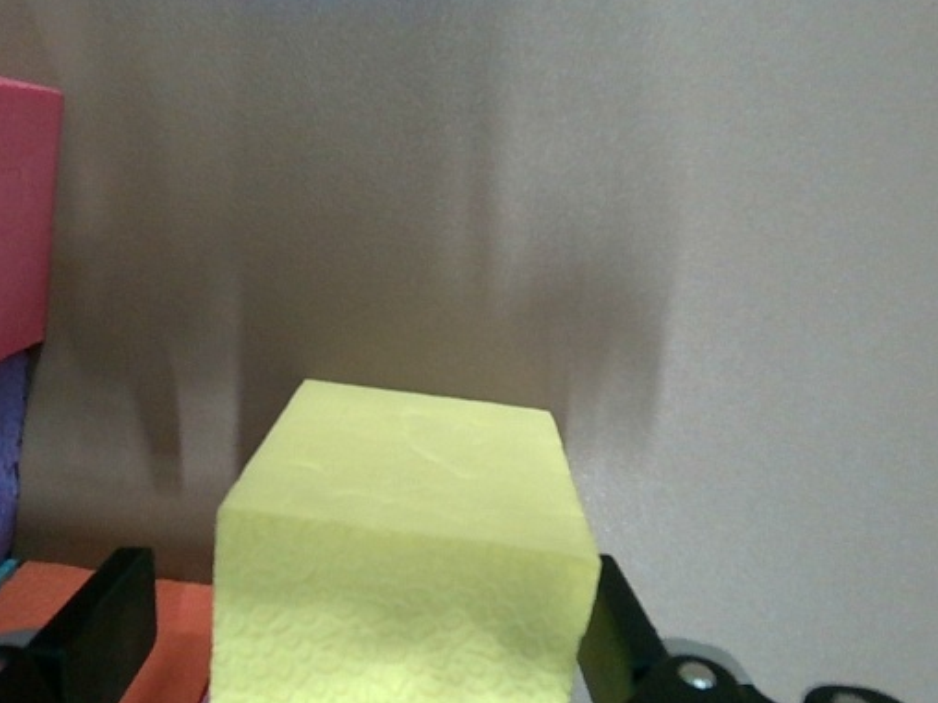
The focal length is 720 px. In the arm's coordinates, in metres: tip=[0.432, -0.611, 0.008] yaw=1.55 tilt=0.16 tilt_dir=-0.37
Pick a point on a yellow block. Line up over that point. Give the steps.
Yellow block: at (397, 589)
Spot straight below the gripper: (367, 590)
Error right in the picture ≈ 0.011 m
Error up in the picture ≈ 0.032 m
Picture right, in the arm's axes = (cos(yaw), sin(yaw)) = (cos(1.55), sin(1.55)) = (0.021, 1.000)
Picture up, in the arm's axes = (-sin(yaw), cos(yaw)) = (-1.000, 0.021)
Move = error right * picture right + error up * picture up = 0.011 * (0.021, 1.000) + 0.032 * (-1.000, 0.021) = (-0.032, 0.012) m
Target = tip + move = (0.432, -0.611) + (-0.032, 0.012) = (0.400, -0.599) m
Distance to move = sqrt((-0.032)^2 + 0.012^2) = 0.034 m
Lined up to begin with (within 0.02 m)? 0.034 >= 0.02, so no
